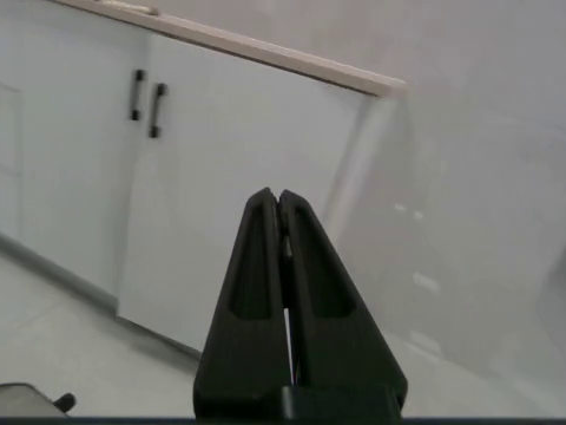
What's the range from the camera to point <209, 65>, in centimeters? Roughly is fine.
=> 70
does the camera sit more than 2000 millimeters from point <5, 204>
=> no
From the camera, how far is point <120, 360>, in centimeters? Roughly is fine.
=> 91
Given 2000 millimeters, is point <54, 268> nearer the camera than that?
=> yes
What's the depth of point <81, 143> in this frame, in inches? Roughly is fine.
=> 35
